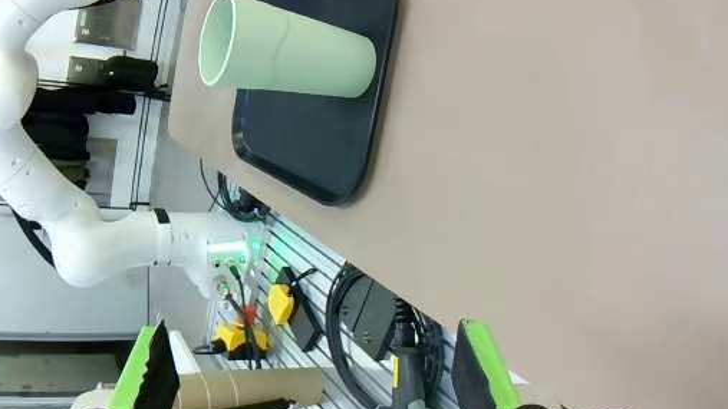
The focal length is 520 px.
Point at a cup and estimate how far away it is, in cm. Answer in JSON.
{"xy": [256, 45], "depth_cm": 43.0}
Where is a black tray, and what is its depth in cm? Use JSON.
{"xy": [306, 139], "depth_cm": 61.9}
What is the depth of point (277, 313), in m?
0.880
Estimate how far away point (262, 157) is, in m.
0.717
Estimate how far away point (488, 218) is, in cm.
38.1
